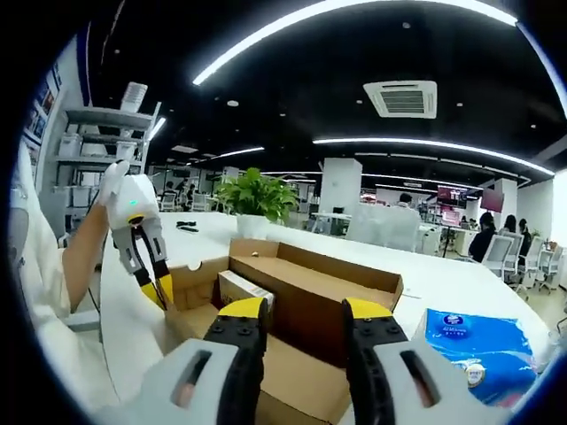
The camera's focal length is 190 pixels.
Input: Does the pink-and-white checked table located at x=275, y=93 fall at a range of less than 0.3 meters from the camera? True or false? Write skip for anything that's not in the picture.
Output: skip
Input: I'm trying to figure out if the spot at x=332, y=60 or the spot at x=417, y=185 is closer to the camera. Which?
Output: The spot at x=332, y=60.
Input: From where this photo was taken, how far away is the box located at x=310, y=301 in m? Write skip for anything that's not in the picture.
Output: Around 0.24 meters.
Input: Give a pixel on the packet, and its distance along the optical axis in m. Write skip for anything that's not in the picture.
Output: x=241, y=284, 0.29 meters
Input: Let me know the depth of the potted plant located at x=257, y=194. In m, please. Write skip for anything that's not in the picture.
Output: Around 0.77 meters.
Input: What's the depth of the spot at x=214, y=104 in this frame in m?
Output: Around 2.82 meters.
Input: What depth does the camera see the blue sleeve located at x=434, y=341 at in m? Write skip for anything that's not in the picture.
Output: skip
